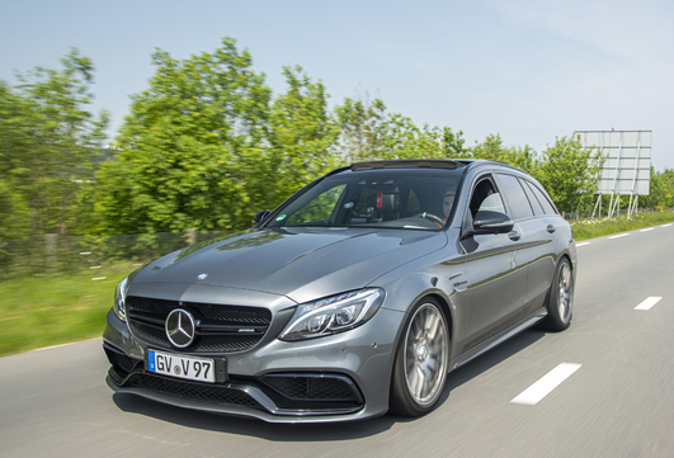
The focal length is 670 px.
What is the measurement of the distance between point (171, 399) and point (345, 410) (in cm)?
91

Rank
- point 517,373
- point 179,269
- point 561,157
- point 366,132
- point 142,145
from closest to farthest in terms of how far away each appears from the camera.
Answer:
point 179,269
point 517,373
point 142,145
point 366,132
point 561,157

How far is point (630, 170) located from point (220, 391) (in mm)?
42349

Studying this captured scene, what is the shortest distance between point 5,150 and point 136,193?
2226mm

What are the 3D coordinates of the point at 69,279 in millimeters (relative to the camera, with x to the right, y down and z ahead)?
(-3042, 579, 7648)

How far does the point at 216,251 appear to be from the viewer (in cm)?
415

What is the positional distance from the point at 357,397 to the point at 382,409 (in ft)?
0.64

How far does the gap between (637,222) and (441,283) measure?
114 ft

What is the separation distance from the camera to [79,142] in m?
9.98

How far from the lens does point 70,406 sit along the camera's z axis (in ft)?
13.3

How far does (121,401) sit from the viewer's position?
407cm

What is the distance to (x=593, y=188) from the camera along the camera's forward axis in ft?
163

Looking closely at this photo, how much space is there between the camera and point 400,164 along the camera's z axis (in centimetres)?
537

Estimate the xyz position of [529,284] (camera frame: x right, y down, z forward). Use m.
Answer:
(1.63, 0.47, 5.55)

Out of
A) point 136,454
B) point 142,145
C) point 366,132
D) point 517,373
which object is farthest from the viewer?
point 366,132

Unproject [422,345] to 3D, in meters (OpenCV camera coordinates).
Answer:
(0.50, 0.68, 3.85)

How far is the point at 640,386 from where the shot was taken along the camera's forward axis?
178 inches

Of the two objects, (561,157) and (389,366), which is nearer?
(389,366)

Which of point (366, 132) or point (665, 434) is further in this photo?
point (366, 132)

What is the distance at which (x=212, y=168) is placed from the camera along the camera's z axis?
10946mm

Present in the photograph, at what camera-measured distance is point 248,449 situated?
3.28 metres

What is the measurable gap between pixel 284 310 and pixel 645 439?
6.68 feet
